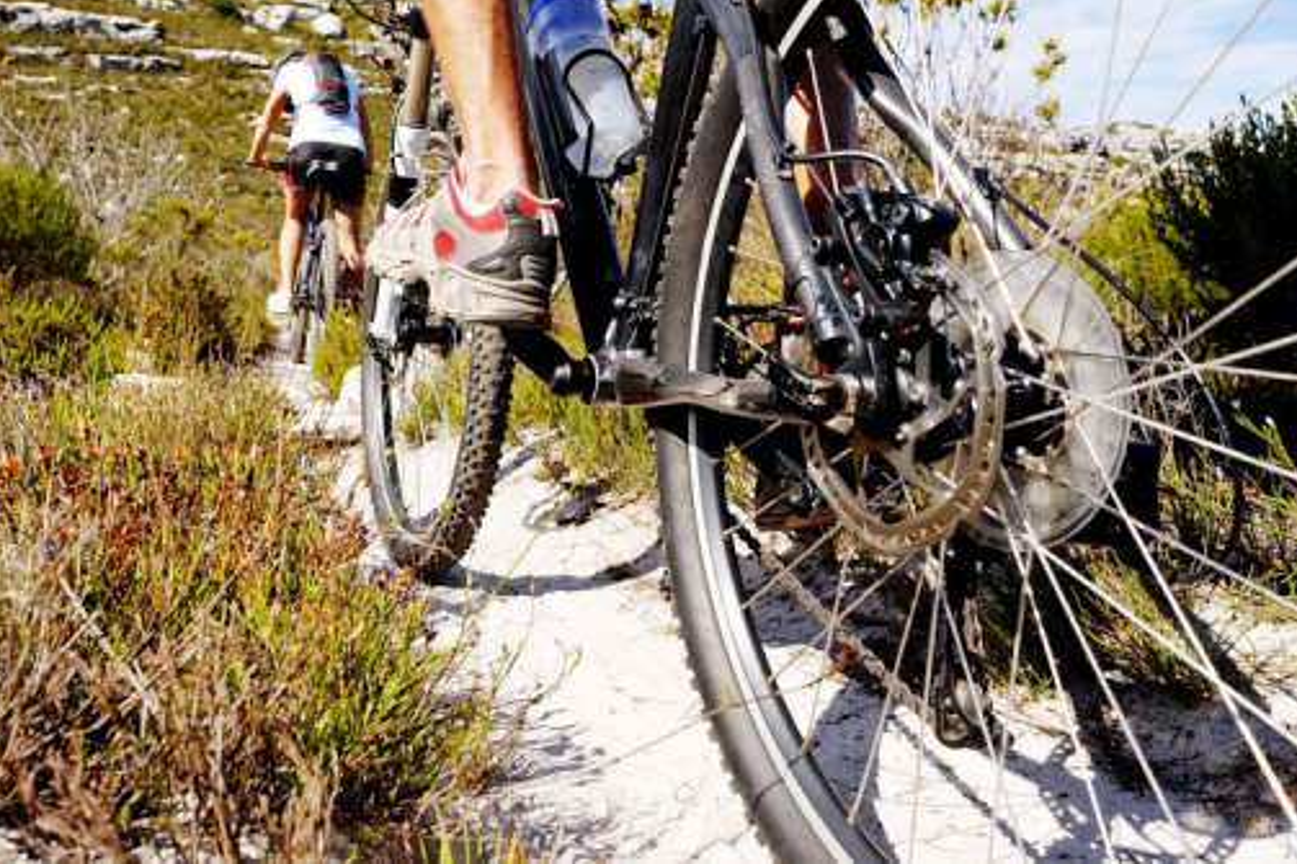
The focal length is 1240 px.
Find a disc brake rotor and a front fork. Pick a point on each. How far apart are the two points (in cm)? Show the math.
Disc brake rotor: at (903, 465), depth ~ 76.0 cm
Front fork: at (406, 161), depth ~ 160.7 cm
Difference in the image plane ~ 46.6 cm
Depth difference = 160.7 - 76.0 = 84.7 cm
Distance = sqrt(difference in the image plane**2 + depth difference**2) = sqrt(46.6**2 + 84.7**2) = 96.7 cm
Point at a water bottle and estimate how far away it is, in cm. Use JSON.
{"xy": [586, 78], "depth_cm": 113.0}
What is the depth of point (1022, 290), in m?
0.735
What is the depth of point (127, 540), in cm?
96.7
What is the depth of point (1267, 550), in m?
1.085
